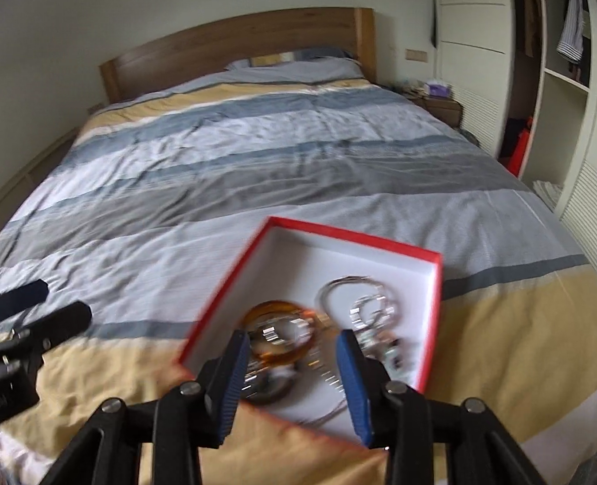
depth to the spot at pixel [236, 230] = 38.3 centimeters
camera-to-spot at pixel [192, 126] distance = 86.9 centimeters
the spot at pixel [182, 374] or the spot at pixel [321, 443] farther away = the spot at pixel [182, 374]
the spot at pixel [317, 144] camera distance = 60.0 centimeters
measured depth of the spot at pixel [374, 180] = 45.2 centimeters
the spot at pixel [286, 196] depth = 43.5 centimeters
